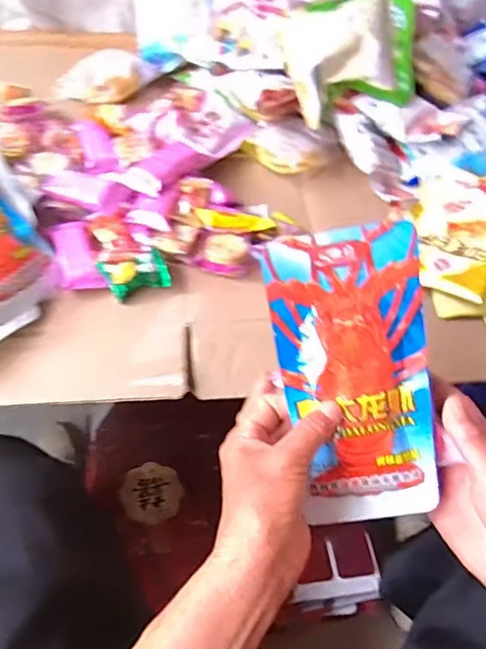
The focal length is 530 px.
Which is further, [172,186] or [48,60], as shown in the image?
[48,60]

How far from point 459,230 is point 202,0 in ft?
1.342

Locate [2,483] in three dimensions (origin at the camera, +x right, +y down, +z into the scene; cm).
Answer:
(-18.5, 12.2, 39.4)

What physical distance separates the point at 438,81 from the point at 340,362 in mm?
421

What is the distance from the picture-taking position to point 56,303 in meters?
0.499

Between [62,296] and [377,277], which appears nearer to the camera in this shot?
[377,277]

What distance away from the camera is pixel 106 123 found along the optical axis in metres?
0.624

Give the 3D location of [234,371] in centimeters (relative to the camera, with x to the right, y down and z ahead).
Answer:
(-0.8, 4.6, 50.5)

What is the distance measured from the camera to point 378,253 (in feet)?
1.139

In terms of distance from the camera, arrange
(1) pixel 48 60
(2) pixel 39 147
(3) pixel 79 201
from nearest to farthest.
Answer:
(3) pixel 79 201, (2) pixel 39 147, (1) pixel 48 60

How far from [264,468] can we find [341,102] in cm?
46.1

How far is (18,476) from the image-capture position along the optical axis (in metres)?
0.402

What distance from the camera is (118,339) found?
49.8 cm

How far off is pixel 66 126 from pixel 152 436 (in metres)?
0.431

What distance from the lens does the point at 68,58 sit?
2.556ft

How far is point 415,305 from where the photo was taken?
1.146ft

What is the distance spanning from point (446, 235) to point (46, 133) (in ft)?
1.524

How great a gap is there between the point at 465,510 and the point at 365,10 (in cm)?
51.1

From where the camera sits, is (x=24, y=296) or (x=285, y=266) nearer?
(x=285, y=266)

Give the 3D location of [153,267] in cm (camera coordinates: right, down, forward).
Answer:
(-8.6, -5.4, 50.9)

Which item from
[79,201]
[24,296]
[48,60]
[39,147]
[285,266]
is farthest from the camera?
[48,60]

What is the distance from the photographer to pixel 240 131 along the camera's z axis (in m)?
0.635

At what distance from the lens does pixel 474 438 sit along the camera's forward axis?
346 mm
